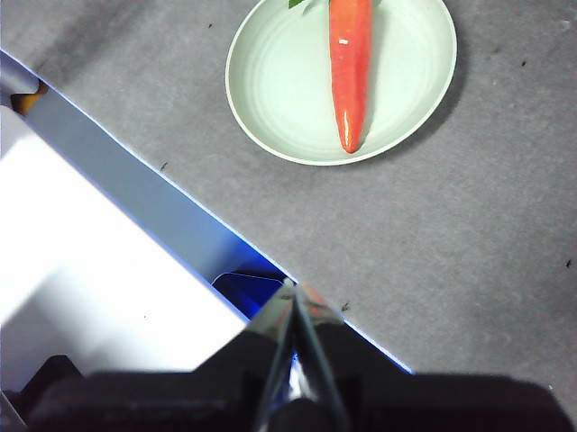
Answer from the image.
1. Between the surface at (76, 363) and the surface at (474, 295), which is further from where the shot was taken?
the surface at (76, 363)
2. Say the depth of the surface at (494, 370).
around 28.4 cm
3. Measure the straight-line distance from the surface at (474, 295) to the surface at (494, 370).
around 5.2 cm
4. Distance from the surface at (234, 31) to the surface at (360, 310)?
around 30.3 cm
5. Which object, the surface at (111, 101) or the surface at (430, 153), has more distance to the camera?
the surface at (111, 101)
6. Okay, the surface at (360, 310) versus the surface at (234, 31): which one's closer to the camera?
the surface at (360, 310)
